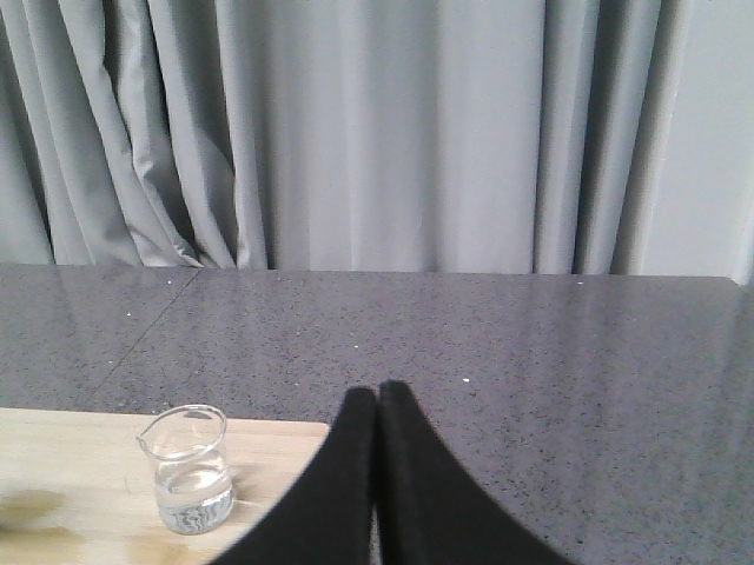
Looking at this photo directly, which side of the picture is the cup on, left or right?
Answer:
left
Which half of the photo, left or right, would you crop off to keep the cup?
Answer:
right
